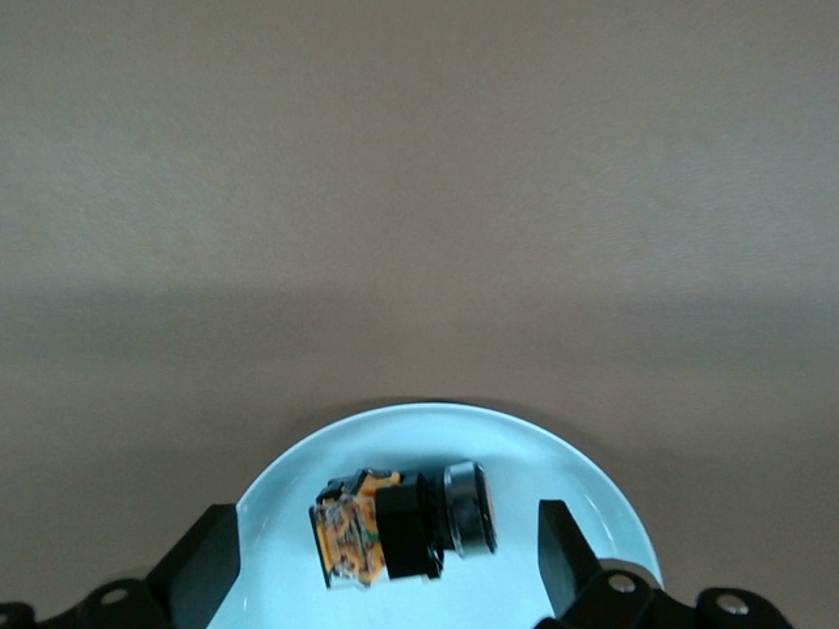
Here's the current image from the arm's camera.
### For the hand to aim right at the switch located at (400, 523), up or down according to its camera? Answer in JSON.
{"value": "down"}

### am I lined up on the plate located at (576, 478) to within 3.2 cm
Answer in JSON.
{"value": false}

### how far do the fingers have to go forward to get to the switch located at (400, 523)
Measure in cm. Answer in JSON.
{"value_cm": 2.0}

